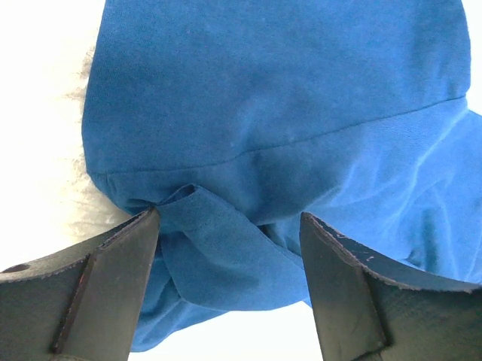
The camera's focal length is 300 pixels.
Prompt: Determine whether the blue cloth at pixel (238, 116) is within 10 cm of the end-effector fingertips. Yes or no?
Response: yes

